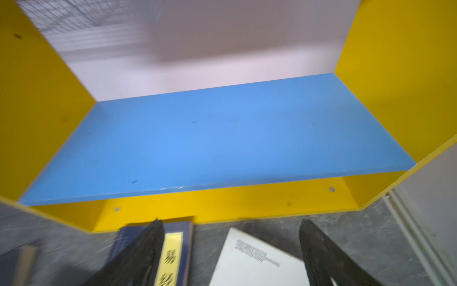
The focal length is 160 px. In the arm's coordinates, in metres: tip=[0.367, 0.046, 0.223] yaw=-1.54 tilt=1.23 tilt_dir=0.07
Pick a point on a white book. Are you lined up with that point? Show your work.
White book: at (253, 263)
Spot straight below the gripper: (243, 269)
Error right in the image ~ 0.013 m
Error up in the image ~ 0.006 m
Image right, in the arm's axes = (cos(yaw), sin(yaw)) = (cos(-1.54), sin(-1.54)) = (0.031, -1.000)
Image up, in the arm's axes = (-sin(yaw), cos(yaw)) = (1.000, 0.031)
Move = error right * image right + error up * image up = 0.013 * (0.031, -1.000) + 0.006 * (1.000, 0.031) = (0.006, -0.013) m
Target = tip + move = (0.367, 0.046) + (0.006, -0.013) = (0.373, 0.033) m
Distance to move = sqrt(0.006**2 + (-0.013)**2) = 0.014 m
Lined up (within 0.02 m)? 0.014 < 0.02, so yes
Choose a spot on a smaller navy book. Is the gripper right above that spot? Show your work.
Smaller navy book: at (175, 257)
Spot straight below the gripper: (243, 269)
Error right in the image ~ -0.109 m
Error up in the image ~ 0.019 m
Image right, in the arm's axes = (cos(yaw), sin(yaw)) = (cos(-1.54), sin(-1.54)) = (0.031, -1.000)
Image up, in the arm's axes = (-sin(yaw), cos(yaw)) = (1.000, 0.031)
Move = error right * image right + error up * image up = -0.109 * (0.031, -1.000) + 0.019 * (1.000, 0.031) = (0.016, 0.110) m
Target = tip + move = (0.367, 0.046) + (0.016, 0.110) = (0.383, 0.156) m
Distance to move = sqrt(0.016**2 + 0.110**2) = 0.111 m
Lined up (within 0.02 m)? 0.111 >= 0.02, so no
